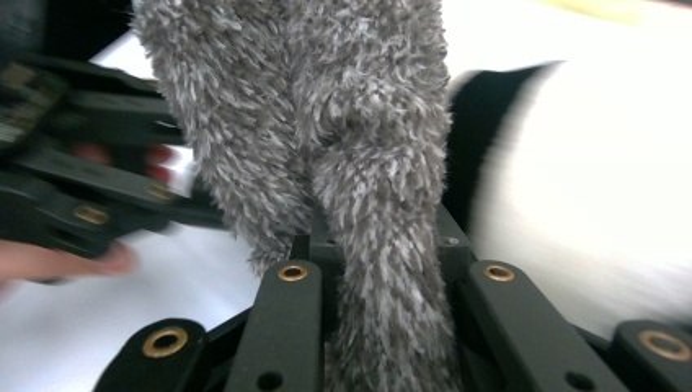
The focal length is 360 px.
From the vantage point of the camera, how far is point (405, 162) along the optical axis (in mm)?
76

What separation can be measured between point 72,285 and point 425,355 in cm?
28.1

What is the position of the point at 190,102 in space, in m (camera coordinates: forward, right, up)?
(0.088, -0.039, 0.023)

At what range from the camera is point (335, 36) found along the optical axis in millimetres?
79

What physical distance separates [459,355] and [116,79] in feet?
0.61

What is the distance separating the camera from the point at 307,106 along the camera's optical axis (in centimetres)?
8.5

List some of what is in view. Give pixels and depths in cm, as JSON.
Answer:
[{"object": "grey furry cloth", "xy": [327, 123], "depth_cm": 8.2}]

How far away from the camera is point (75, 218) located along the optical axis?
0.12m

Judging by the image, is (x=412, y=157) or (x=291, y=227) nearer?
(x=412, y=157)

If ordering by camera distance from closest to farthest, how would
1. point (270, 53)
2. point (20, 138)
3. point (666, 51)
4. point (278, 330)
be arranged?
point (278, 330) < point (270, 53) < point (20, 138) < point (666, 51)

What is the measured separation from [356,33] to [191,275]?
0.21 m

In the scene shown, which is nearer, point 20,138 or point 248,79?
point 248,79

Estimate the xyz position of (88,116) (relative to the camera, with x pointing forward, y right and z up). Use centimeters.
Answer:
(15.2, -11.1, 3.4)

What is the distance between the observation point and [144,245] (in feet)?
0.84

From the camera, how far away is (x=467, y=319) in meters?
0.07

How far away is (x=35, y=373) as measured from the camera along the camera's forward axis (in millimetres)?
226

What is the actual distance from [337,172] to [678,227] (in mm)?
211

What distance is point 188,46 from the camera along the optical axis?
85 mm
